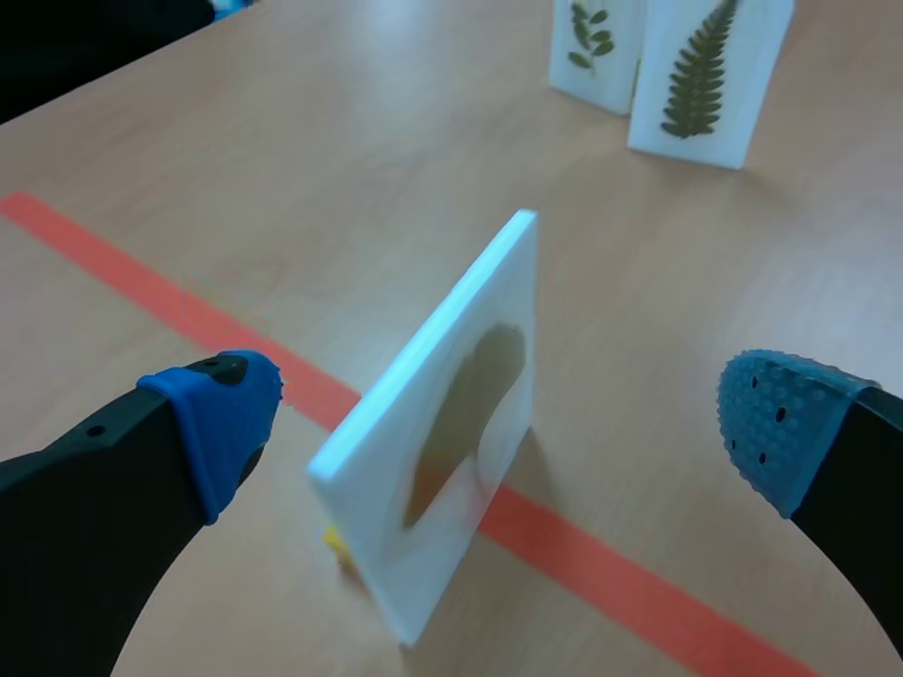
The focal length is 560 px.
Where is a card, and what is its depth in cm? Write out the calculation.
Position in the image: (436, 437)
Opposite edges: (356, 566), (537, 235)
Size in pixels = sqrt((537 - 356)**2 + (566 - 235)**2) = 377 px
Real size ~ 8.8 cm
Distance = focal length * real size / size in pixels = 560 * 8.8 / 377 = 13.1 cm
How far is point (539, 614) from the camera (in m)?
0.168
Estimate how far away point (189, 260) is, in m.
0.283
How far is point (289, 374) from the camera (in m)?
0.233
